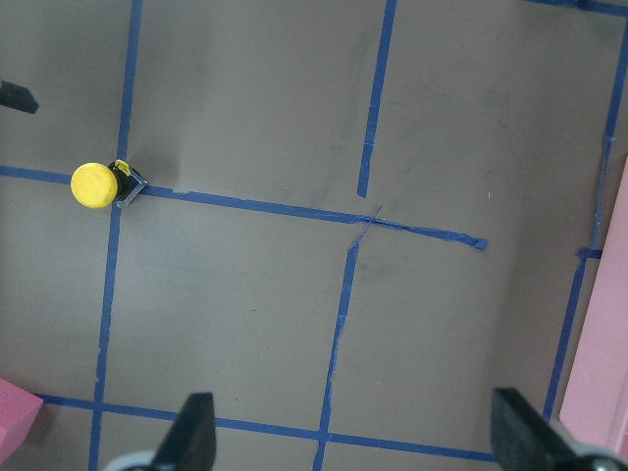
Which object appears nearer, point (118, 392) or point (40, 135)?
point (40, 135)

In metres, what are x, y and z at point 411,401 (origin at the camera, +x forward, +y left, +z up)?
(0.485, -0.103, -0.175)

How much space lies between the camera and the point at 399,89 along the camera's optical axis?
1.472ft

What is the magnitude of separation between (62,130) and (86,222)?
0.094m

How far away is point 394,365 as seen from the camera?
48.1 centimetres

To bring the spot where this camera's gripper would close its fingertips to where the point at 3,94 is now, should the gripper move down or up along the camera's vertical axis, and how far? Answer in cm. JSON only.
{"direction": "up", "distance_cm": 15.1}

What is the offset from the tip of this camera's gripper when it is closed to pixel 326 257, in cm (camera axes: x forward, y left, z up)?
(30.7, 0.1, 3.7)

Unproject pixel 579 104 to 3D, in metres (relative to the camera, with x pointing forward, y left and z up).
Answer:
(0.450, -0.262, 0.132)

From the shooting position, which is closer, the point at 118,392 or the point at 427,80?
the point at 427,80

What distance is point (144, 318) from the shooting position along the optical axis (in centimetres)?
47.5

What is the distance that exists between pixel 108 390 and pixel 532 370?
0.450m

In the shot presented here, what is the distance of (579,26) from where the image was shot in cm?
44.2

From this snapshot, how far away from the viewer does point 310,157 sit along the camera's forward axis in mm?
456

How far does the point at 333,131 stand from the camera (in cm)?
45.3

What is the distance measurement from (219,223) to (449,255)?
0.238 meters

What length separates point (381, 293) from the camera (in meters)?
0.472

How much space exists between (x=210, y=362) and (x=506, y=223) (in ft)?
1.112

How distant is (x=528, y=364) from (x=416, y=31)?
0.359 meters

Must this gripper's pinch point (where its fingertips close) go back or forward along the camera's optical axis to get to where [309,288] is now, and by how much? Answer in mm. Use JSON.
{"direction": "forward", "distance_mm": 311}

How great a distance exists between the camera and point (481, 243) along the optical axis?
0.466 m

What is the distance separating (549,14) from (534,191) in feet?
0.565

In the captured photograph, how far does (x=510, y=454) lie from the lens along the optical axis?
0.131 metres

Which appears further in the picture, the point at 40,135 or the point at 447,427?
the point at 447,427

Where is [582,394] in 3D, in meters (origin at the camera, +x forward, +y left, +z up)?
(0.453, -0.267, -0.158)

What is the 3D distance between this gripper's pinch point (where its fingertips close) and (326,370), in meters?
0.331
